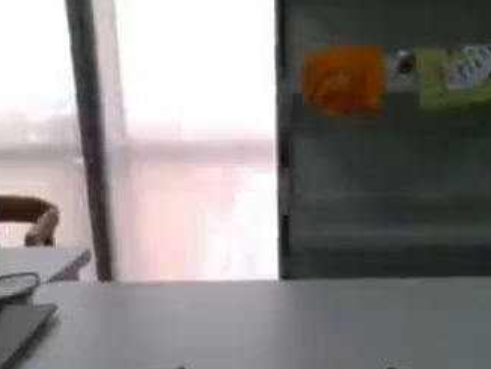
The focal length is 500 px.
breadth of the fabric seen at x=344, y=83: 18.4 cm
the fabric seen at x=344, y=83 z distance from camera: 111.1 cm
